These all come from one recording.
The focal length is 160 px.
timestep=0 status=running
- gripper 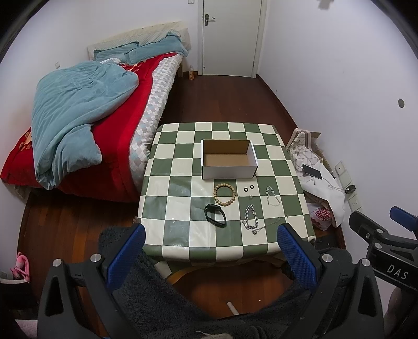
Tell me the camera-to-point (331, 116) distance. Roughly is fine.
Approximately 84 cm.
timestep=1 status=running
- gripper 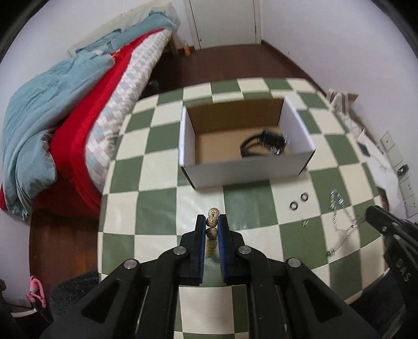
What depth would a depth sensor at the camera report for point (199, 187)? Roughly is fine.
Approximately 25 cm.
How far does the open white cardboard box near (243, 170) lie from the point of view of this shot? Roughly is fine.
Approximately 21 cm.
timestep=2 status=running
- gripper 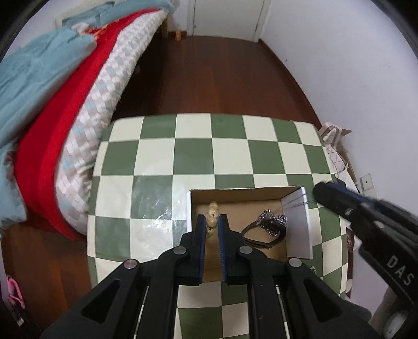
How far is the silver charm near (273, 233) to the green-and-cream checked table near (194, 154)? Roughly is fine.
Approximately 20 cm.
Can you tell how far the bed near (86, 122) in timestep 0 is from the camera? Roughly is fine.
Approximately 53 cm.
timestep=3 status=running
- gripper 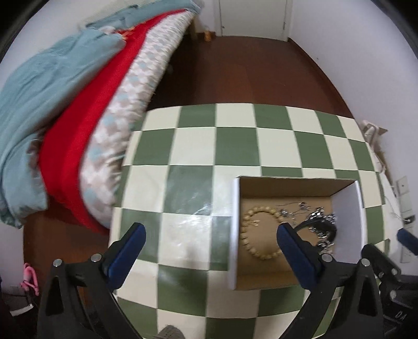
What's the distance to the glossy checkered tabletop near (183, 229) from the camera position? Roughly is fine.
Approximately 22 cm.
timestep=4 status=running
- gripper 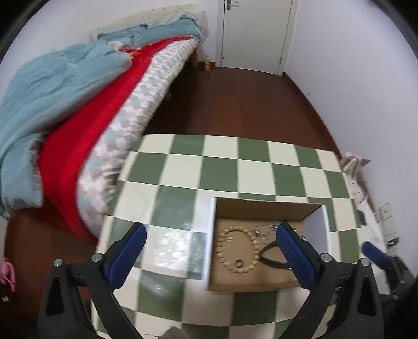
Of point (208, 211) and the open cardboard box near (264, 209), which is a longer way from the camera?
Point (208, 211).
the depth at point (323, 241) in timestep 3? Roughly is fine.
Approximately 18 cm.
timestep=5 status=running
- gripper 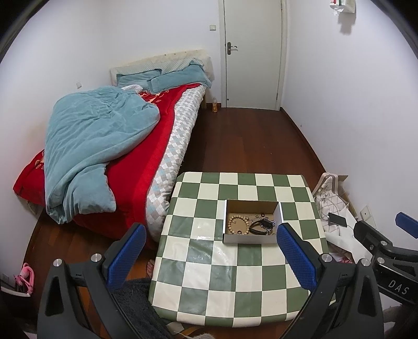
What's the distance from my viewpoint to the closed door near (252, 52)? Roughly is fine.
Approximately 161 cm.
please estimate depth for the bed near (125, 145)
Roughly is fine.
Approximately 68 cm.
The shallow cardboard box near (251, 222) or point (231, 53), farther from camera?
Point (231, 53).
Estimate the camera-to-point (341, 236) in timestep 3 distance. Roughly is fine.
Approximately 17 cm.
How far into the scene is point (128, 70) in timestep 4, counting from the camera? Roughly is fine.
Approximately 54 cm.
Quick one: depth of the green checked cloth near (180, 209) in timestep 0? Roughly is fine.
Approximately 47 cm.
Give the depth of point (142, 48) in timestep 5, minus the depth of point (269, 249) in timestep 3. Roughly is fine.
138 cm.
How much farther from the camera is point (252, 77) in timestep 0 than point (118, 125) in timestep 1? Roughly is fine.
176 cm.
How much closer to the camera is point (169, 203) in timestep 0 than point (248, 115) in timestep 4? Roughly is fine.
65 cm.
